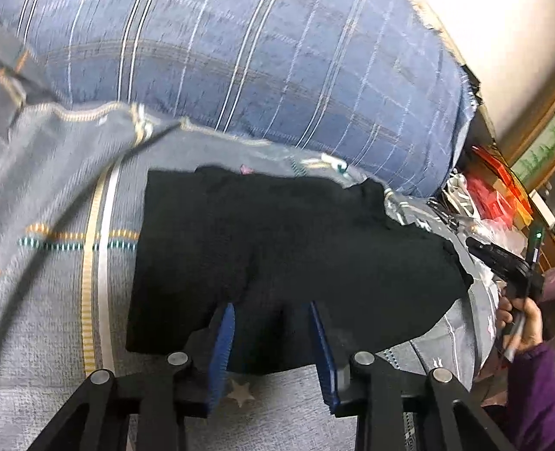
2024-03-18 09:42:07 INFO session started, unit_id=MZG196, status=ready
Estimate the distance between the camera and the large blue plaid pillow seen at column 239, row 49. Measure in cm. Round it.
Estimated at 30 cm.
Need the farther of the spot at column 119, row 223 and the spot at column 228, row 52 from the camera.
The spot at column 228, row 52.
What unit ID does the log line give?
MZG196
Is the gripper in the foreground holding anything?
No, its two black fingers are open and empty.
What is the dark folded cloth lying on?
A grey patterned bedspread
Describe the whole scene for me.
A dark piece of cloth lies loosely folded on a grey patterned bedspread, with a large blue checked cushion behind it. Two black gripper fingers reach in from the bottom edge. At the right, part of another gripper or tool shows in front of some red and patterned items.
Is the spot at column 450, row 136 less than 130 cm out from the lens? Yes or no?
Yes.
